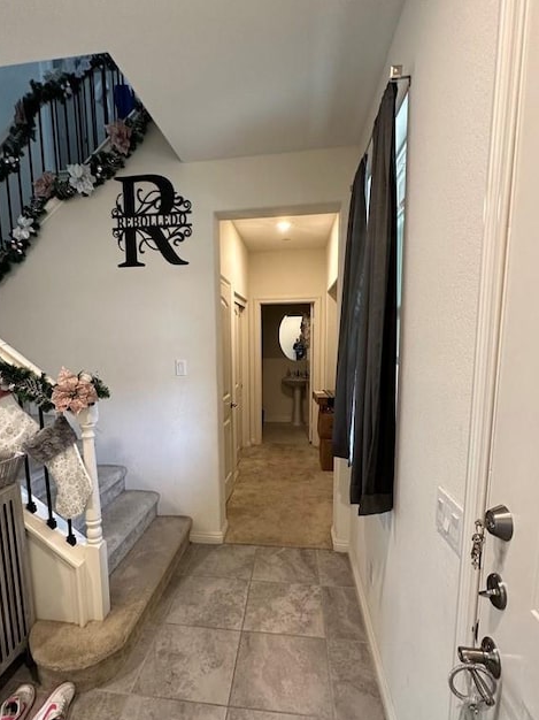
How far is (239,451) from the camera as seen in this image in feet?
16.2

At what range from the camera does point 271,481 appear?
4.06m

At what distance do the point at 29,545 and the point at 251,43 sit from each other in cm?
243

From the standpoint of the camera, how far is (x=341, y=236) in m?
2.72

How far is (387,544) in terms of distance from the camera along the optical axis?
155 cm

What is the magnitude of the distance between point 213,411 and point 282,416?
15.1 ft

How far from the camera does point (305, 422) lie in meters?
7.02

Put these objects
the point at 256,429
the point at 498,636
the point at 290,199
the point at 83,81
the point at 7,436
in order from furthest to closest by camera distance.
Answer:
the point at 256,429 > the point at 83,81 > the point at 290,199 > the point at 7,436 > the point at 498,636

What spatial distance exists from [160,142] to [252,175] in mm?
672

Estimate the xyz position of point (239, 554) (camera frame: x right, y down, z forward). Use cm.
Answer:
(-23, 142, 259)

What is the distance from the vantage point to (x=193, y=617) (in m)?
1.93

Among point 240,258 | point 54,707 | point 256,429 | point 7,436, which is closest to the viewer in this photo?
point 54,707

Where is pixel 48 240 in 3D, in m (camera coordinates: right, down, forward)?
(-1.63, -0.85, 2.72)

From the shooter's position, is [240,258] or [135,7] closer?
[135,7]

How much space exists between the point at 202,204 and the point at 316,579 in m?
2.60

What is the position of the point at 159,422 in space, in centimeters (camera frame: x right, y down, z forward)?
(-85, 49, 275)

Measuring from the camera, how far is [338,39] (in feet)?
5.58

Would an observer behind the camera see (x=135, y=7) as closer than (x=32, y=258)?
Yes

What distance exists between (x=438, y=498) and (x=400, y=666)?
0.78 metres

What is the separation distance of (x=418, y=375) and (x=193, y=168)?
218cm

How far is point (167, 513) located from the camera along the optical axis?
2752 millimetres

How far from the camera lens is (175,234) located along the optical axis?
2682mm

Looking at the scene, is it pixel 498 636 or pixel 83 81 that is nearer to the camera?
pixel 498 636
